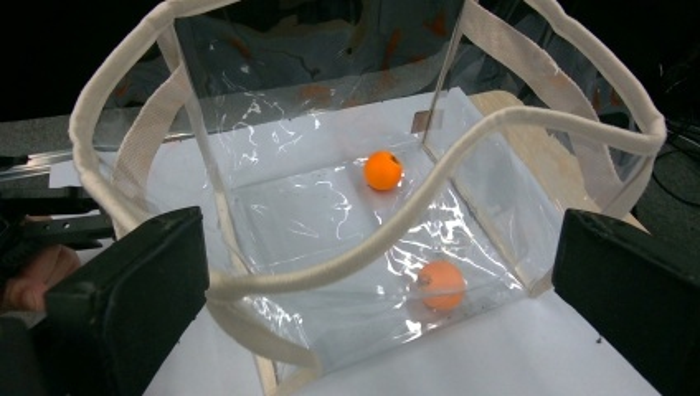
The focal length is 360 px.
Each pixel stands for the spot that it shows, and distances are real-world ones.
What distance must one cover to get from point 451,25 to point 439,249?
0.662 feet

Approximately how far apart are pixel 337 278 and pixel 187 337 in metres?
0.229

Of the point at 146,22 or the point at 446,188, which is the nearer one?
the point at 146,22

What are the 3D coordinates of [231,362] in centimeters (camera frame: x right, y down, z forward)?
(-9.1, 12.8, 27.7)

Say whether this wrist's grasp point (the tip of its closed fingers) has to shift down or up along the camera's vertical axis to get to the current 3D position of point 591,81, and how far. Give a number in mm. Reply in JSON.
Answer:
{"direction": "up", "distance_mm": 73}

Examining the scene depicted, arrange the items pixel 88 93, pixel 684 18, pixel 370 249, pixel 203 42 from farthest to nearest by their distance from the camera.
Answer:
pixel 684 18 → pixel 203 42 → pixel 88 93 → pixel 370 249

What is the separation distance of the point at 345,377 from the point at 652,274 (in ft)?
0.825

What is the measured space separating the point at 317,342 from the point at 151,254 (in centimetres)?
25.1

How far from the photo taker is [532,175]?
0.414 metres

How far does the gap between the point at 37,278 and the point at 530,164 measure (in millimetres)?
466

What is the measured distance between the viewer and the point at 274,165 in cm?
38.9

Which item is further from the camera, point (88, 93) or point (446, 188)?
point (446, 188)

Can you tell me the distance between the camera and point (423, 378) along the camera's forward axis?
27.8 cm

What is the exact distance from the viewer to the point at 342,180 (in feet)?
1.283

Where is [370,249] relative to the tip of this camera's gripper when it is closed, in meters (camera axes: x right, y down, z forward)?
(-0.002, 0.011, 0.004)

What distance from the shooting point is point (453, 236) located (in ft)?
1.174

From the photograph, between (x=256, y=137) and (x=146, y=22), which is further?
(x=256, y=137)

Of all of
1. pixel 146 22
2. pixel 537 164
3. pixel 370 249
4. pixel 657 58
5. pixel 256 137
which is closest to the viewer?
pixel 370 249

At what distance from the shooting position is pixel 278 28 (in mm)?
262

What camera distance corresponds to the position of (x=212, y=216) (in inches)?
13.92

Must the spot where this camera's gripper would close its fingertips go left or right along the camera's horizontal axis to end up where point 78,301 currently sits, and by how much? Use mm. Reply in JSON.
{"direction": "left", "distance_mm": 48}

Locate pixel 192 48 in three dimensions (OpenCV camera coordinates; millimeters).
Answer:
(-99, -94, 225)

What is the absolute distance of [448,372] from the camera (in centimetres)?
28.3

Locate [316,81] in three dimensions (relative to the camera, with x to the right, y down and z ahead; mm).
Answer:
(-30, -106, 328)

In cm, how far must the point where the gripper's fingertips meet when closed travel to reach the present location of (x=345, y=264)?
1.8

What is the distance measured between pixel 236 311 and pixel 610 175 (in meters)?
0.196

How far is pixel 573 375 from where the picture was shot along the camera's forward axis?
0.287 metres
